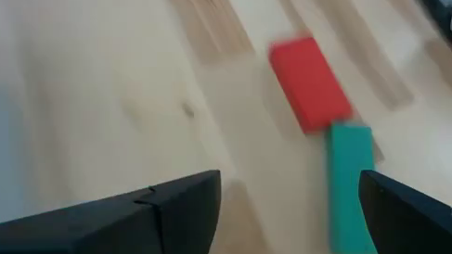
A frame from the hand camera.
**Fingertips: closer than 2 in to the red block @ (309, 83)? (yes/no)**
no

